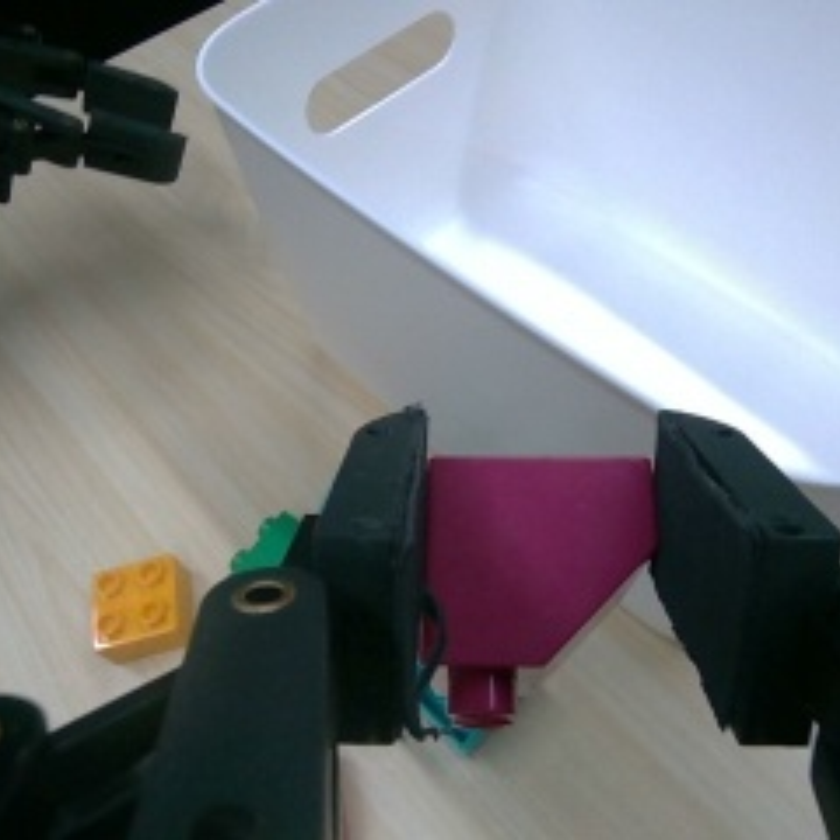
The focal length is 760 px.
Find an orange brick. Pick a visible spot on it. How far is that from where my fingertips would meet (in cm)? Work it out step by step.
Where the fingertips would meet: pixel (534, 478), depth ≈ 11.2 cm
Orange brick: pixel (145, 589), depth ≈ 28.7 cm
Ahead = object depth − fingertip depth = 28.7 − 11.2 = 17.5 cm
Right of the fingertips ≈ -13.3 cm
Down from the fingertips ≈ 5.5 cm
Distance = √(ahead² + right² + down²) = √(17.5² + (-13.3)² + 5.5²) = 22.7 cm
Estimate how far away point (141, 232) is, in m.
0.423
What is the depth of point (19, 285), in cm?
40.6
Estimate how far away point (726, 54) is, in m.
0.300
